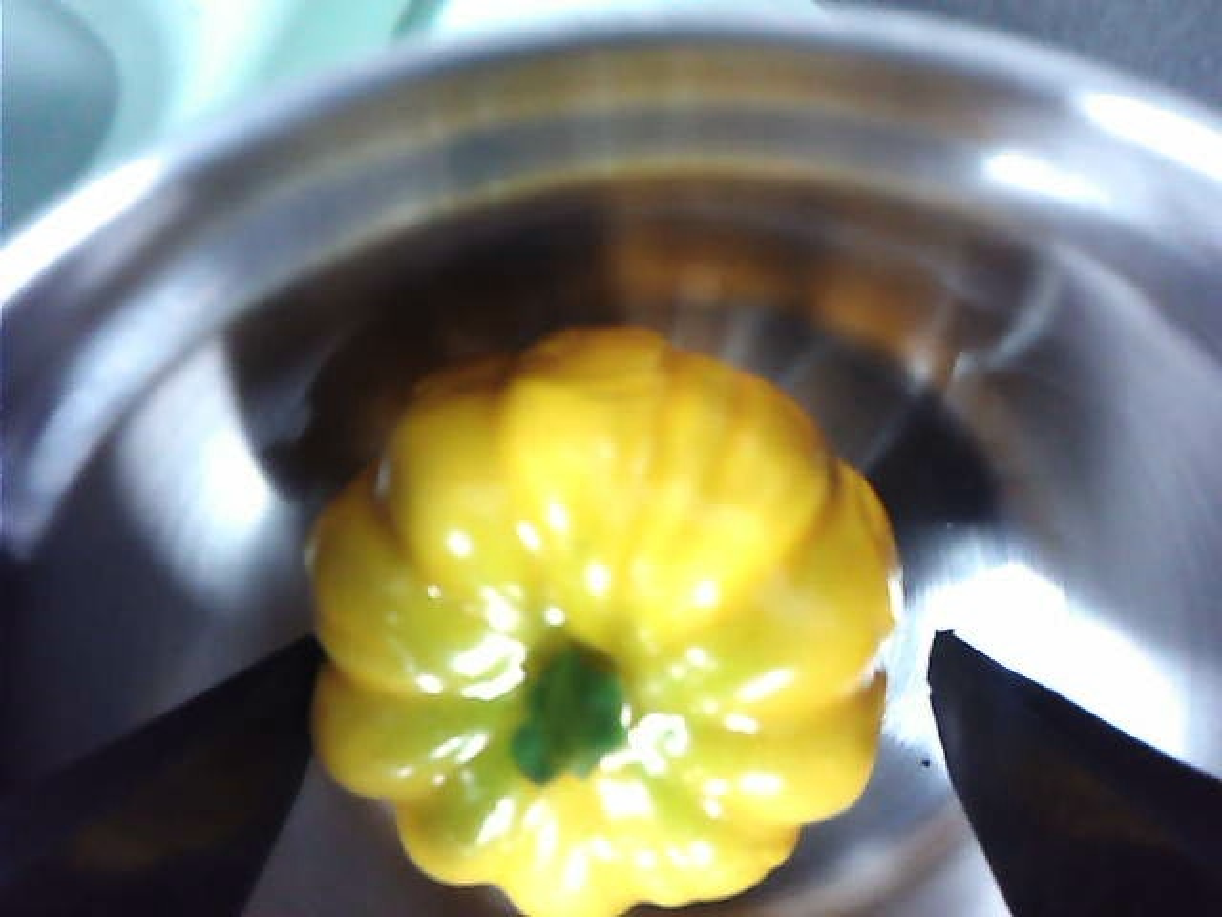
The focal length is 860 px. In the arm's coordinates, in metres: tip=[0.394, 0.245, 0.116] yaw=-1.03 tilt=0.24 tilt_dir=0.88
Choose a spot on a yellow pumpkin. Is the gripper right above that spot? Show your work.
Yellow pumpkin: pixel (611, 595)
Going straight down, the gripper lands at: (633, 662)
Error right in the image ≈ -0.001 m
Error up in the image ≈ 0.018 m
Image right, in the arm's axes = (cos(yaw), sin(yaw)) = (cos(-1.03), sin(-1.03)) = (0.515, -0.857)
Image up, in the arm's axes = (-sin(yaw), cos(yaw)) = (0.857, 0.515)
Move = error right * image right + error up * image up = -0.001 * (0.515, -0.857) + 0.018 * (0.857, 0.515) = (0.015, 0.010) m
New position = tip + move = (0.394, 0.245) + (0.015, 0.010) = (0.409, 0.255) m
Distance to move = sqrt(0.015^2 + 0.010^2) = 0.018 m
Lined up (within 0.02 m)? 0.018 < 0.02, so yes
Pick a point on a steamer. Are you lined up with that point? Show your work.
Steamer: pixel (631, 155)
Going straight down, the gripper lands at: (633, 662)
Error right in the image ≈ -0.002 m
Error up in the image ≈ 0.072 m
Image right, in the arm's axes = (cos(yaw), sin(yaw)) = (cos(-1.03), sin(-1.03)) = (0.515, -0.857)
Image up, in the arm's axes = (-sin(yaw), cos(yaw)) = (0.857, 0.515)
Move = error right * image right + error up * image up = -0.002 * (0.515, -0.857) + 0.072 * (0.857, 0.515) = (0.061, 0.039) m
New position = tip + move = (0.394, 0.245) + (0.061, 0.039) = (0.455, 0.284) m
Distance to move = sqrt(0.061^2 + 0.039^2) = 0.072 m
Lined up (within 0.02 m)? 0.072 >= 0.02, so no
